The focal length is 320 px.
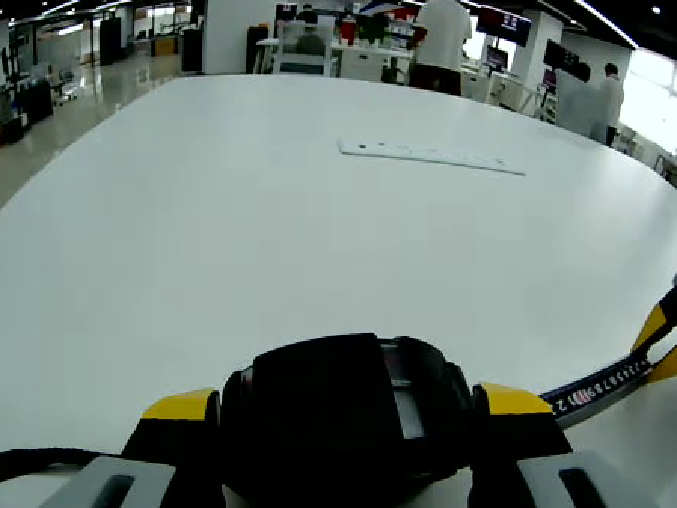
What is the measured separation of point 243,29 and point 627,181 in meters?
5.41

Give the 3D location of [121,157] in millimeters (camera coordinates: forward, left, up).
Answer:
(338, 290, 121)

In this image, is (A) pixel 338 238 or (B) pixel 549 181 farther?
(B) pixel 549 181

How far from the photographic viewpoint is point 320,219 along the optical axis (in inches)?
10.48

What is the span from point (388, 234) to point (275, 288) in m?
0.10

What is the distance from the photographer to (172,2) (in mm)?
4080

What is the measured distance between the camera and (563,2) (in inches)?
127.93

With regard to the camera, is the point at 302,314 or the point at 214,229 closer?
the point at 302,314

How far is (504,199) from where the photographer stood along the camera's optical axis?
326 millimetres

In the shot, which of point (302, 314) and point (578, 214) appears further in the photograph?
point (578, 214)

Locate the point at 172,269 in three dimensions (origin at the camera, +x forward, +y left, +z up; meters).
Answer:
(0.208, 0.119, -0.012)

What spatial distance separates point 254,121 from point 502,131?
1.571 ft

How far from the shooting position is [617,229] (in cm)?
31.0

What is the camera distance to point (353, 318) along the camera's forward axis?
0.629 ft

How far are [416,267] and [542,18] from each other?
7.03 m

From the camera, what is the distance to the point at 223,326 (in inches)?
7.03

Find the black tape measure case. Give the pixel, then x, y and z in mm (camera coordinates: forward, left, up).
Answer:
(343, 459), at (63, 0, -48)

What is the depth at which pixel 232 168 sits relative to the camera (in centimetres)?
32.4
